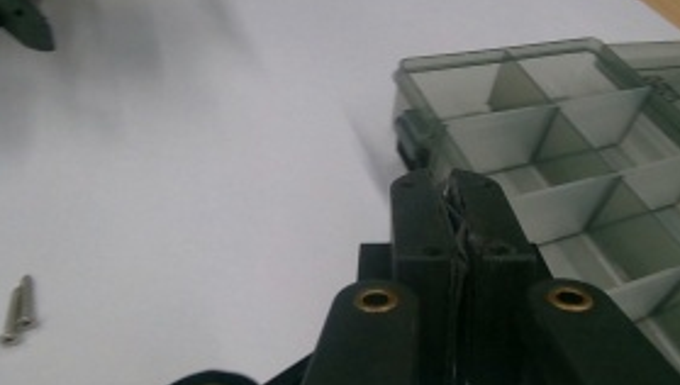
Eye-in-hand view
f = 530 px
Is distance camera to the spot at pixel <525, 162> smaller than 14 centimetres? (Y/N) N
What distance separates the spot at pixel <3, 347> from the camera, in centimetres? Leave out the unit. 20.0
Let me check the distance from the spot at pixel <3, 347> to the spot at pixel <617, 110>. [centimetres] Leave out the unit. 29.0
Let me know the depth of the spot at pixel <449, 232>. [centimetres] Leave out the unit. 8.2
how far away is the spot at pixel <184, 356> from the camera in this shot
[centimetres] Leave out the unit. 20.0
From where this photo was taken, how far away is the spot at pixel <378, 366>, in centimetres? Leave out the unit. 5.8
